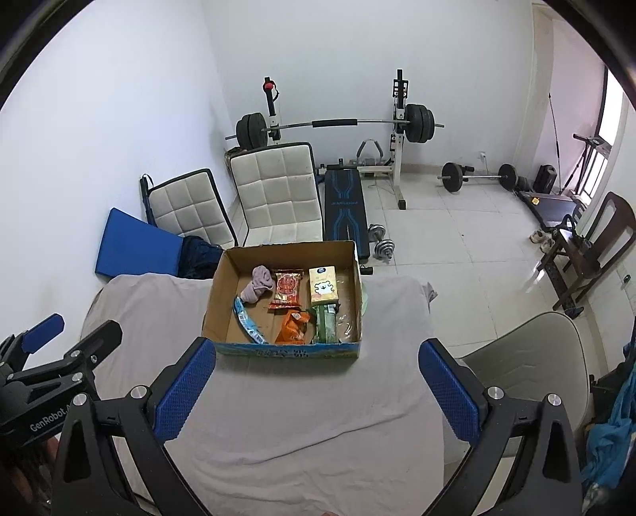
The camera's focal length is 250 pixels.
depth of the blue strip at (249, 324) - 21 inches
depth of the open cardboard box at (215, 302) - 20 inches
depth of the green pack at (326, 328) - 19 inches
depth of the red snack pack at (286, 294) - 22 inches
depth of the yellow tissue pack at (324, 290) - 21 inches
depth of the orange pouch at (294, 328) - 19 inches
